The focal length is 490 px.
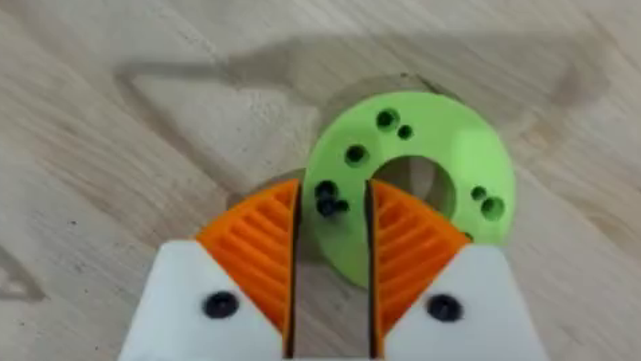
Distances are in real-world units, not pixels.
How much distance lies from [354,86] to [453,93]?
0.044 metres

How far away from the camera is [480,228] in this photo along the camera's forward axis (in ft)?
0.674

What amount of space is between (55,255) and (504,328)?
0.195 meters

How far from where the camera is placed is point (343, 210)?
0.205m

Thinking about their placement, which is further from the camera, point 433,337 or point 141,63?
point 141,63

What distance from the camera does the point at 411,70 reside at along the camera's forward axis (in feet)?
0.706

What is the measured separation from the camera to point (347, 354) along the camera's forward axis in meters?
0.236

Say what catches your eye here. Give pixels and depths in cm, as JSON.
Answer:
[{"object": "round bright-green disc", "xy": [414, 172], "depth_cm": 22.1}]

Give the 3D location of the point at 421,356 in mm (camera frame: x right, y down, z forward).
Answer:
(25, 43, 121)

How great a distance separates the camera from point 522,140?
0.221 meters

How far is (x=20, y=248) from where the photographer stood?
0.225m

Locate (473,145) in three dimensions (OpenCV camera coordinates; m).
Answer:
(0.062, -0.014, 0.201)

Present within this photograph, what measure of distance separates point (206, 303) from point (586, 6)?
7.81 inches

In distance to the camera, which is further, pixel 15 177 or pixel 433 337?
pixel 15 177

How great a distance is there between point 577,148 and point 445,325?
0.132 metres

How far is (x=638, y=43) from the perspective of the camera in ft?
0.706

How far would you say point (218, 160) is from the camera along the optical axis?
0.220 meters

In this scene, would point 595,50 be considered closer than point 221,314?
No
